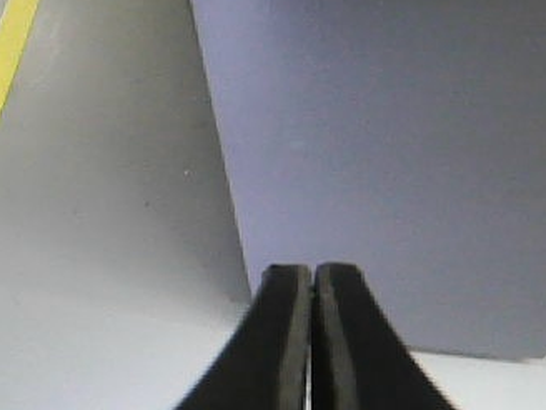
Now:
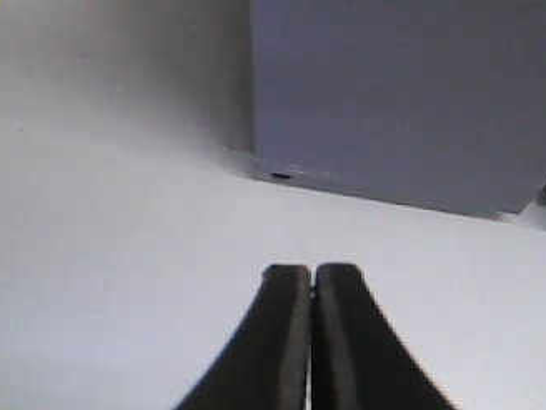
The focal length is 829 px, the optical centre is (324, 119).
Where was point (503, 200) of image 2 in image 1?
[525, 341]
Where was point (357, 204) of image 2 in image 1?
hidden
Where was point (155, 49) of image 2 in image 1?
[149, 198]
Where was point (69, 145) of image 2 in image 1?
[63, 311]
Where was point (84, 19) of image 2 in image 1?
[74, 171]
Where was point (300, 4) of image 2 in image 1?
[287, 191]
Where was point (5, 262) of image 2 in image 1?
out of view
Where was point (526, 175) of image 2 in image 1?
out of view
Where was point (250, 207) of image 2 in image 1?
hidden
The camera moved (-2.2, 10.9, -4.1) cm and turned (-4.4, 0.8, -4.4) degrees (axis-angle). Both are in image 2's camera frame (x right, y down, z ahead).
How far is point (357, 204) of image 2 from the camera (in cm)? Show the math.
In image 1: hidden, so can't triangulate
Depth ≈ 115.6 cm
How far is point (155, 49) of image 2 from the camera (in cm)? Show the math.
In image 1: (149, 198)
Lens distortion: small
Corrected for the turn = (149, 198) rotated by (4.4, -0.8, 4.4) degrees = (134, 120)
Disparity in y = 120 - 49 = 71 px
Pixels from centre = 120 - 119 = 1 px
Depth = (focal length * move down - pixels from centre * move ahead) / disparity = (829 * 10.9 - 1 * (-4.1)) / 71 = (9036.1 - (-4.1)) / 71 = 9040.2 / 71 = 127.3 cm
